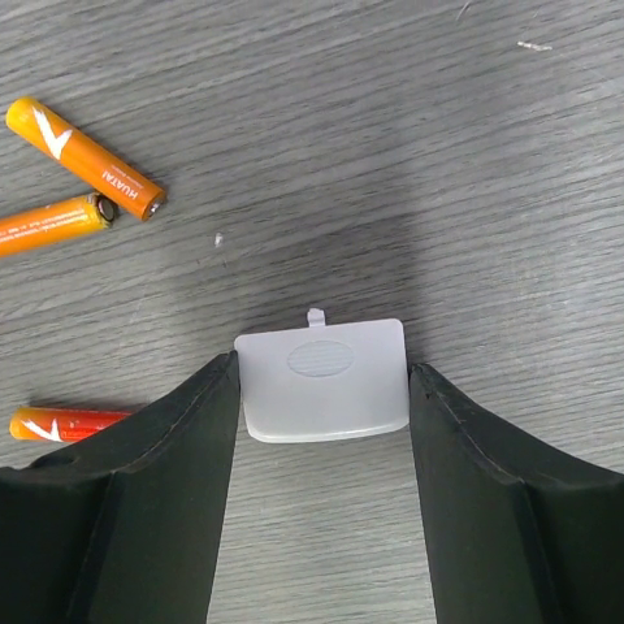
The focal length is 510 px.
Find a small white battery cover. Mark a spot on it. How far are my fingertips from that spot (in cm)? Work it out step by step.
Where the fingertips would meet: at (324, 373), depth ≈ 14.9 cm
Small white battery cover: at (323, 390), depth ≈ 14.5 cm
Ahead = object depth - fingertip depth = 14.5 - 14.9 = -0.4 cm
Right of the fingertips ≈ 0.0 cm
Down from the fingertips ≈ 0.4 cm
Straight-line distance = sqrt(ahead^2 + right^2 + down^2) = sqrt((-0.4)^2 + 0.0^2 + 0.4^2) = 0.6 cm
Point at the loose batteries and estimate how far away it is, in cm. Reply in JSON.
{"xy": [85, 156], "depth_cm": 13.1}
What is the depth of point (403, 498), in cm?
16.4
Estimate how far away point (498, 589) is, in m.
0.073
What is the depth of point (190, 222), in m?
0.143
